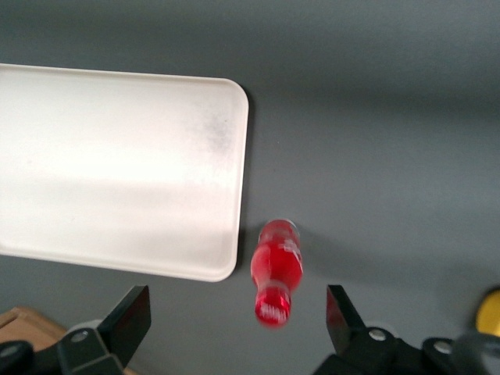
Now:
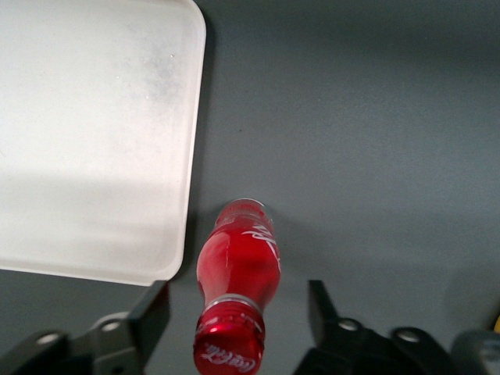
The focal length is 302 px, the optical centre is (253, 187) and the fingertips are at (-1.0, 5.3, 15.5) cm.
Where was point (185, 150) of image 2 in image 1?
[236, 186]
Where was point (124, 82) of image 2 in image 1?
[193, 140]
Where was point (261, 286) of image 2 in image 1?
[289, 279]
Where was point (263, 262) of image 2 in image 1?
[291, 265]
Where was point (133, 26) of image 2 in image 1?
[198, 102]
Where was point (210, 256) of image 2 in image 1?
[259, 260]
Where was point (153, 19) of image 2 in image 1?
[211, 96]
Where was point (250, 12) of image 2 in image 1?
[278, 87]
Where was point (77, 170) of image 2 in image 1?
[162, 201]
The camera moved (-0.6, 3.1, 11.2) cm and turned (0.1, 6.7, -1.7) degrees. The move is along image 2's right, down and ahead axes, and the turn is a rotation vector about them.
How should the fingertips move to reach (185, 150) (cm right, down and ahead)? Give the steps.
In image 1: (236, 186)
Lens distortion: small
Without the rotation = (236, 186) rotated by (-0.1, -6.7, 1.7) degrees = (200, 185)
Disparity in y = 185 - 150 = 35 px
Pixels from centre = 185 - 187 = -2 px
Depth = (focal length * move down - pixels from centre * move ahead) / disparity = (302 * 3.1 - (-2) * 11.2) / 35 = (936.2 - (-22.4)) / 35 = 958.6 / 35 = 27.4 cm
Right of the camera = (x - centre x) * depth / focal length = (185 - 253) * 27.4 / 302 = -6.2 cm
Down from the camera = (y - centre y) * depth / focal length = (150 - 187) * 27.4 / 302 = -3.4 cm
From the fingertips = (right, down, depth) - fingertips = (-6.2, -3.4, 27.4) - (-1.0, 5.3, 15.5) = (-5.2, -8.7, 11.9) cm
Between the fingers? no
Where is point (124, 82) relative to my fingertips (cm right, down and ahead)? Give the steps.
In image 1: (193, 140)
Lens distortion: small
Without the rotation = (193, 140) rotated by (-0.1, -6.7, 1.7) degrees = (157, 137)
Disparity in y = 137 - 82 = 55 px
Pixels from centre = 137 - 187 = -50 px
Depth = (focal length * move down - pixels from centre * move ahead) / disparity = (302 * 3.1 - (-50) * 11.2) / 55 = (936.2 - (-560)) / 55 = 1496.2 / 55 = 27.2 cm
Right of the camera ~ -11.8 cm
Down from the camera ~ -9.6 cm
From the fingertips = (right, down, depth) - fingertips = (-11.8, -9.6, 27.2) - (-1.0, 5.3, 15.5) = (-10.8, -14.9, 11.7) cm
Between the fingers? no
